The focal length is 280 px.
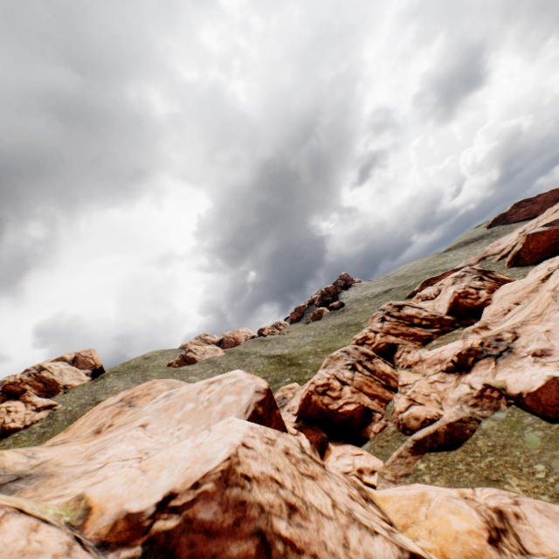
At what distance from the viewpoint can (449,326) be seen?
43.9m

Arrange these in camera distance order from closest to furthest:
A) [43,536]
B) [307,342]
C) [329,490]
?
[43,536] → [329,490] → [307,342]

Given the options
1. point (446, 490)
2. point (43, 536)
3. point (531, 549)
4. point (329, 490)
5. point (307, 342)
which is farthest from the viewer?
point (307, 342)

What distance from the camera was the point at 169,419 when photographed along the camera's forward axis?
15367 millimetres

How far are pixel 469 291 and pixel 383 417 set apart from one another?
96.5 ft

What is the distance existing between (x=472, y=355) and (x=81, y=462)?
3544 cm

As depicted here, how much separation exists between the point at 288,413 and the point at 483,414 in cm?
2069

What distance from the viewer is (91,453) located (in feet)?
43.5

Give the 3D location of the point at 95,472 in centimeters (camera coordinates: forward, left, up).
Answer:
(1080, 711, -745)

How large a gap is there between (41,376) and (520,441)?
101118 mm

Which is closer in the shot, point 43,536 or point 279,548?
point 43,536

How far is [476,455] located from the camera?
69.4 ft

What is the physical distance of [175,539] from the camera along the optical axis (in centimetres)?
641

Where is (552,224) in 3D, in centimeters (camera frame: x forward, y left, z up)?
(5131, -5011, 1018)

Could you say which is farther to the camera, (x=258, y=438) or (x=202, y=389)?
(x=202, y=389)

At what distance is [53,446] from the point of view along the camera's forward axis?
15.2 m

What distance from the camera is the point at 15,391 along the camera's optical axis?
71.9 meters

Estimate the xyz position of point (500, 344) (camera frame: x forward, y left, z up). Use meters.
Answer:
(30.16, -23.80, -7.02)

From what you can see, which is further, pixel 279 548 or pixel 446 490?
pixel 446 490

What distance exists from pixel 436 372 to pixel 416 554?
93.7ft

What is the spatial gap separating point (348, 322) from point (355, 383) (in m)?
42.8

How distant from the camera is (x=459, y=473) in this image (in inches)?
805

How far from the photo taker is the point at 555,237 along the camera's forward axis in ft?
167
